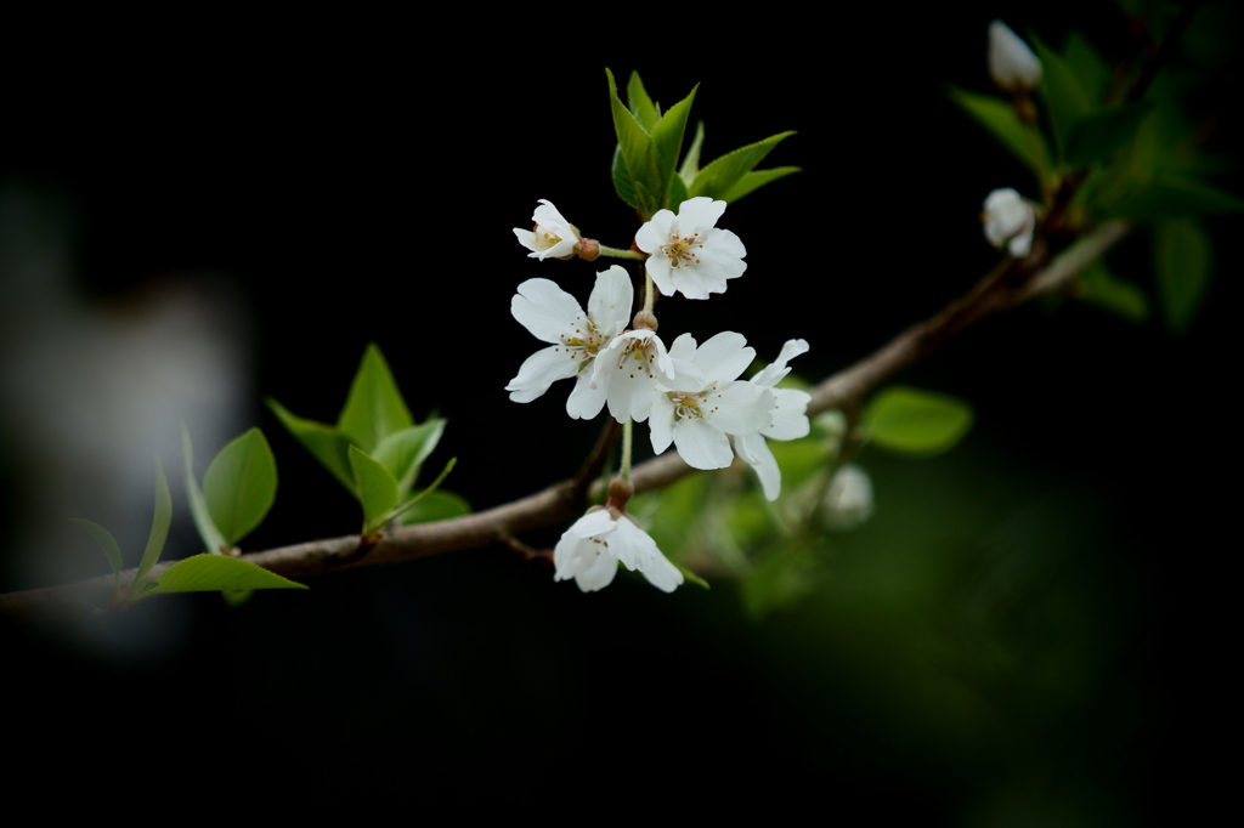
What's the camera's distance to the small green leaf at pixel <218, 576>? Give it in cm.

16.2

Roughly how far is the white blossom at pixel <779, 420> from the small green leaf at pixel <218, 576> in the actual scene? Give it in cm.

10.4

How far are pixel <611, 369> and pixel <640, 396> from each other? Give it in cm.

0.7

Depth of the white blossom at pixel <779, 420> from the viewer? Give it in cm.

18.5

